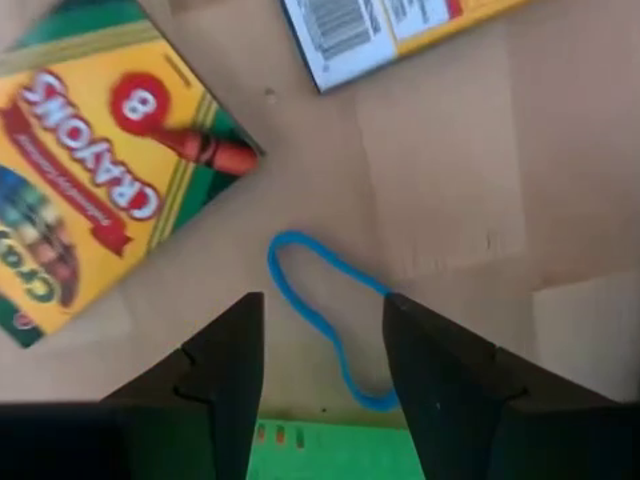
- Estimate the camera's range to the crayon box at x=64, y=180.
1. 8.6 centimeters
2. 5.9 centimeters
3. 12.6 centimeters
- 3.
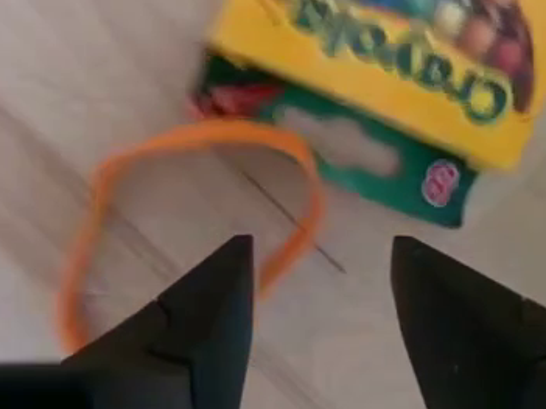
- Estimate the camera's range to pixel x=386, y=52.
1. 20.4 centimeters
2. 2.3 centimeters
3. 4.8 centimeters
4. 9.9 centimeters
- 4.
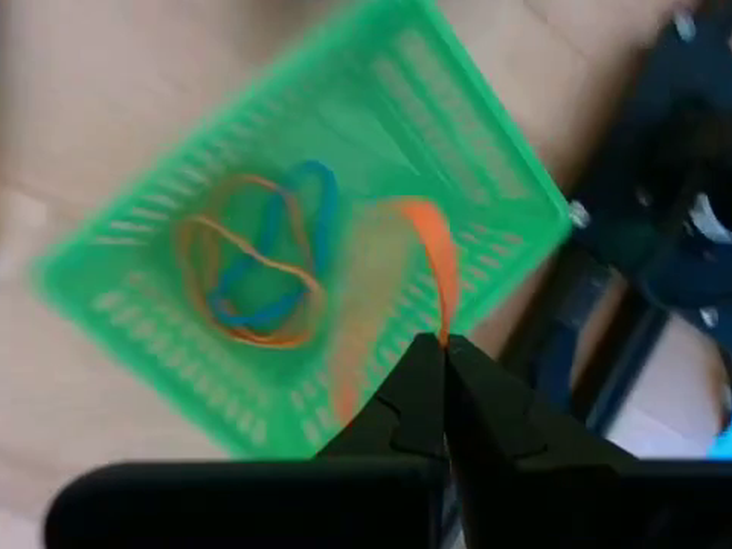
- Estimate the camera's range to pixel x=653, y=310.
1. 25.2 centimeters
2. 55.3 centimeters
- 1.
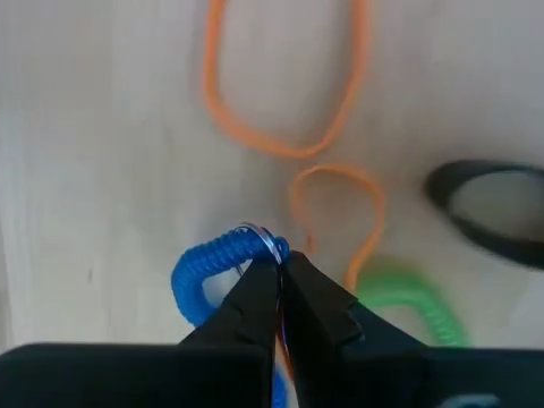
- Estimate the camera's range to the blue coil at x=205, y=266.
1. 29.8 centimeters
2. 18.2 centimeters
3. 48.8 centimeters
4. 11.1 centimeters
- 4.
